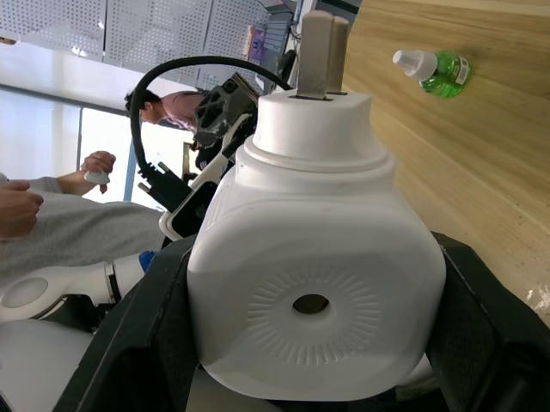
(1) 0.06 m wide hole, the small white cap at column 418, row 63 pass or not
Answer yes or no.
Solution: yes
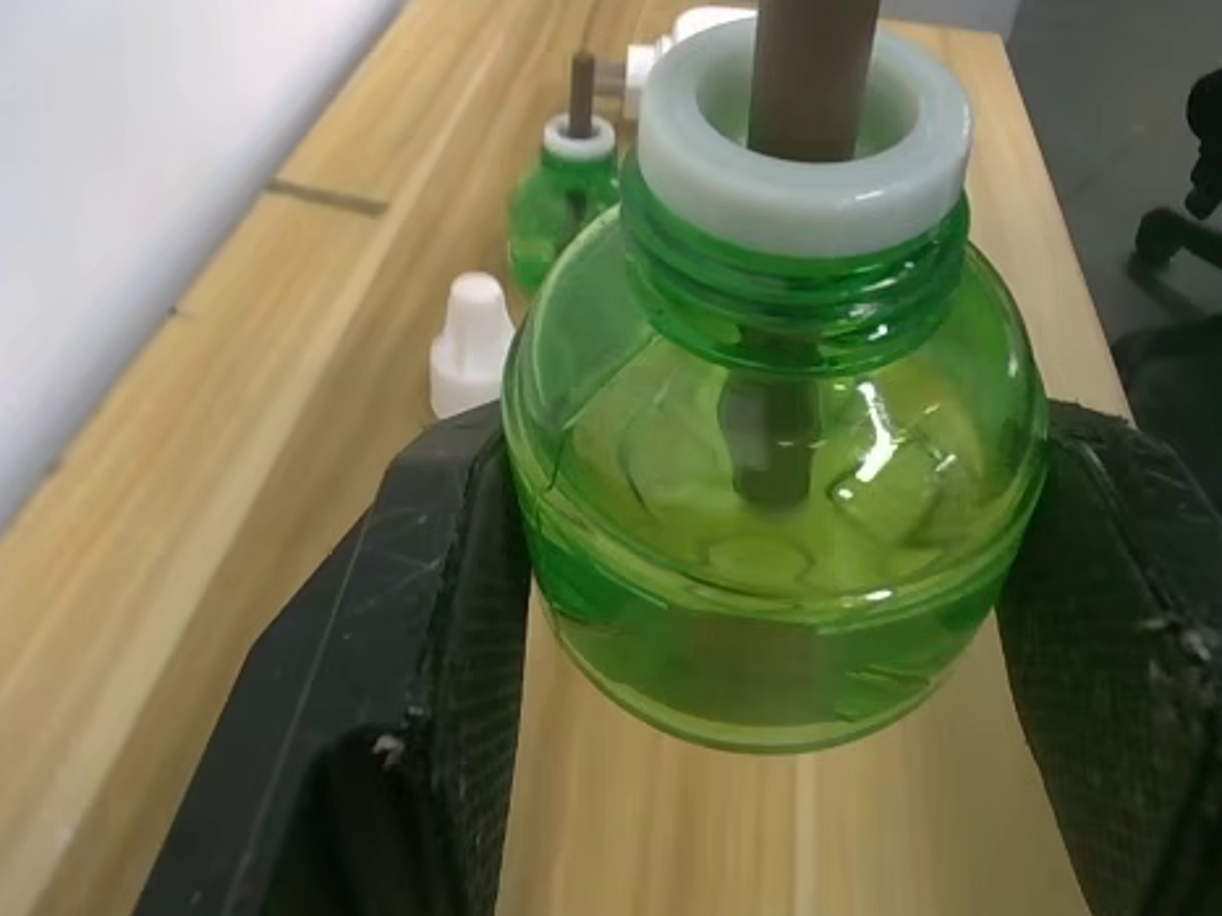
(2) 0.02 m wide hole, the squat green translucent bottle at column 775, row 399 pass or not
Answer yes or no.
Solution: no
